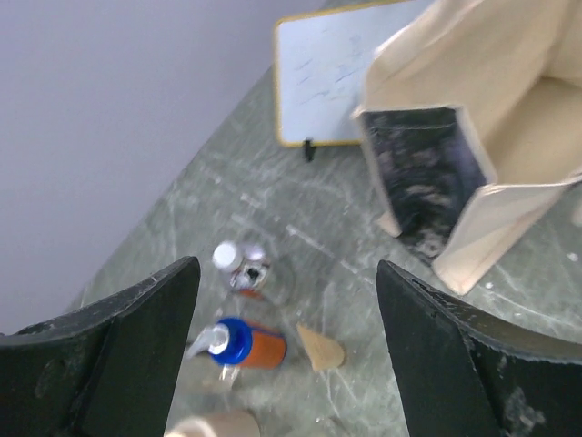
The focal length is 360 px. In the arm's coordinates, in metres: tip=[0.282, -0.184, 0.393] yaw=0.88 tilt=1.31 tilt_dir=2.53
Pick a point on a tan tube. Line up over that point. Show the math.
Tan tube: at (320, 349)
Going straight down, the gripper lands at: (379, 348)
Offset right in the image: about -0.056 m
Offset up in the image: about -0.009 m
Image right, in the arm's axes = (cos(yaw), sin(yaw)) = (cos(0.88), sin(0.88)) = (0.637, 0.771)
Image up, in the arm's axes = (-sin(yaw), cos(yaw)) = (-0.771, 0.637)
Move = offset right * image right + offset up * image up = -0.056 * (0.637, 0.771) + (-0.009) * (-0.771, 0.637) = (-0.029, -0.049) m
New position = tip + move = (0.282, -0.184) + (-0.029, -0.049) = (0.253, -0.233) m
Distance to move = sqrt((-0.029)^2 + (-0.049)^2) = 0.057 m
Already lined up (within 0.02 m)? 0.057 >= 0.02, so no
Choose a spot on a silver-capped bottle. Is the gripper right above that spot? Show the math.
Silver-capped bottle: at (244, 267)
Going straight down, the gripper lands at: (379, 348)
Offset right in the image: about -0.144 m
Offset up in the image: about 0.087 m
Image right, in the arm's axes = (cos(yaw), sin(yaw)) = (cos(0.88), sin(0.88)) = (0.637, 0.771)
Image up, in the arm's axes = (-sin(yaw), cos(yaw)) = (-0.771, 0.637)
Move = offset right * image right + offset up * image up = -0.144 * (0.637, 0.771) + 0.087 * (-0.771, 0.637) = (-0.159, -0.056) m
New position = tip + move = (0.282, -0.184) + (-0.159, -0.056) = (0.123, -0.240) m
Distance to move = sqrt((-0.159)^2 + (-0.056)^2) = 0.169 m
Lined up (within 0.02 m)? 0.169 >= 0.02, so no
